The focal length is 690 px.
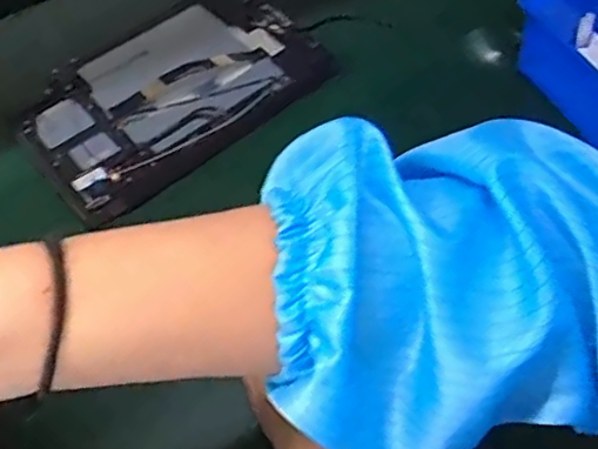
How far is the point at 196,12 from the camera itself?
0.619 meters

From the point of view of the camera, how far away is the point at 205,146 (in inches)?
21.04

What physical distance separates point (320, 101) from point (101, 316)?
0.392 metres

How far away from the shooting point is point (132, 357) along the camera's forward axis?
0.726 ft

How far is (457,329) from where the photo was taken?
22.2 centimetres

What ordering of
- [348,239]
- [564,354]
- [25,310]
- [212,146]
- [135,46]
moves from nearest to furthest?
[25,310] < [348,239] < [564,354] < [212,146] < [135,46]

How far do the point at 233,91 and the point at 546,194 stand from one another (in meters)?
0.379

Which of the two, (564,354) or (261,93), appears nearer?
(564,354)

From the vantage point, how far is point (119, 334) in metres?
0.214

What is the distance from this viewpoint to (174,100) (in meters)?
0.568

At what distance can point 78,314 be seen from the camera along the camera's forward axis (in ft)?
0.672

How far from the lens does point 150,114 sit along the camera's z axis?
0.562 meters

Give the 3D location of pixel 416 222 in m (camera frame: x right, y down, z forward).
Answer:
(0.038, -0.001, 0.223)

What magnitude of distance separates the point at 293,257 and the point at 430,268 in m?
0.044

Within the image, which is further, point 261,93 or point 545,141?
point 261,93

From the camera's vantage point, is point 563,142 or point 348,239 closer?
point 348,239

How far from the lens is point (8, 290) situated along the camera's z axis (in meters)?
0.194

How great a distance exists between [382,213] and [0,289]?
0.120 metres

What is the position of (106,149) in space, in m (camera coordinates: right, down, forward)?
(-0.151, -0.059, 0.541)

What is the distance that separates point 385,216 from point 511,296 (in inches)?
1.89

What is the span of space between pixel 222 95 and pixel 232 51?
0.180 ft

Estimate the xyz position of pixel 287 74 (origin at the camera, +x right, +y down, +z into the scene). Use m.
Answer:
(-0.010, -0.126, 0.575)

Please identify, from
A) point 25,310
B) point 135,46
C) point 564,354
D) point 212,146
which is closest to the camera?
point 25,310
